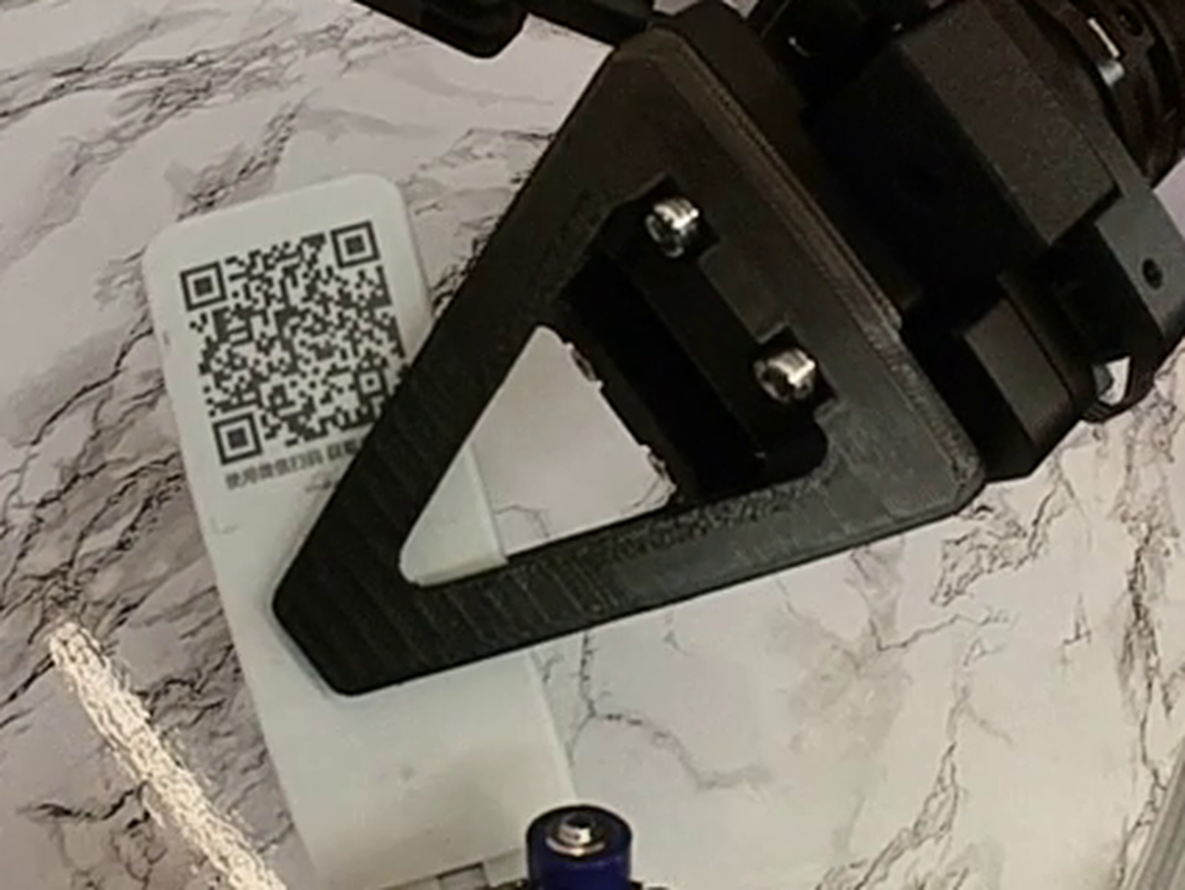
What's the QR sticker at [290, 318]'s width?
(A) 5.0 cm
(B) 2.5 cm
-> B
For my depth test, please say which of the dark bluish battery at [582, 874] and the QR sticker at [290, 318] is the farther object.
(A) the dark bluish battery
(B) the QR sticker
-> B
